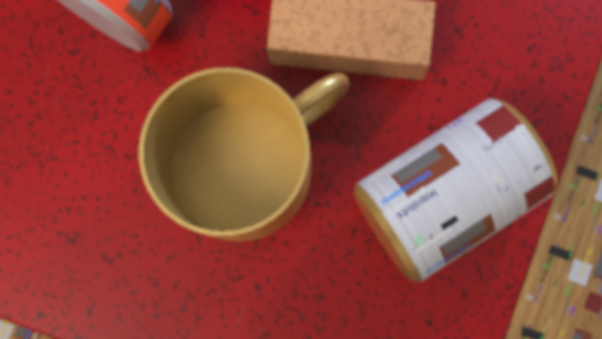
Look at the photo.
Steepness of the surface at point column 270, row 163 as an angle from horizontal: 0°
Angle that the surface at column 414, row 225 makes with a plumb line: 81°
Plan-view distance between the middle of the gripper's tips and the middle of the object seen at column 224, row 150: 13 centimeters
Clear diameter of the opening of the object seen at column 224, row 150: 9 centimeters
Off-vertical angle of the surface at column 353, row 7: 90°
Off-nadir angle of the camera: 9°
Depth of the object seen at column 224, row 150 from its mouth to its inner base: 8 centimeters
